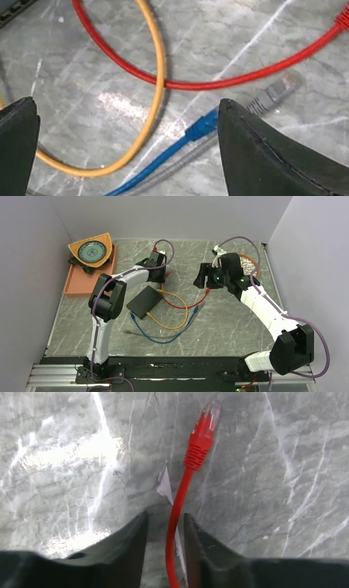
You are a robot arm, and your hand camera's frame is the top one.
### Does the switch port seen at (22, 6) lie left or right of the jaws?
left

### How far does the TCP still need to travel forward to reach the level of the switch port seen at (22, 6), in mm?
201 mm

